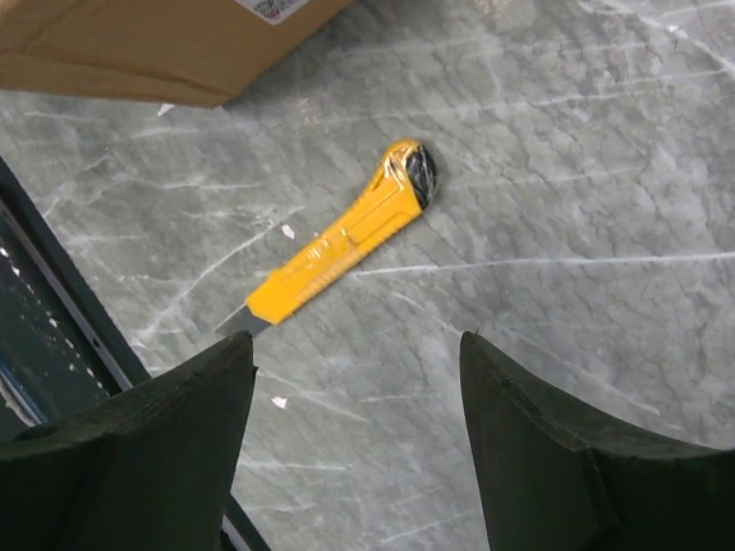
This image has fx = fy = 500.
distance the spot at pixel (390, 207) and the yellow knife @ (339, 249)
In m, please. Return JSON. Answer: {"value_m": 0.034}
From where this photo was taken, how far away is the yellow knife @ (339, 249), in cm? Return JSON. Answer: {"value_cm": 25.1}
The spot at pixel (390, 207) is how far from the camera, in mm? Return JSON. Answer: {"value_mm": 238}
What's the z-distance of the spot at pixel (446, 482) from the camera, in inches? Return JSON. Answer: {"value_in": 11.7}
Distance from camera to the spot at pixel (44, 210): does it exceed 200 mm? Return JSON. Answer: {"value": true}
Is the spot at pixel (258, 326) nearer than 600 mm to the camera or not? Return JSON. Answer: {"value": true}
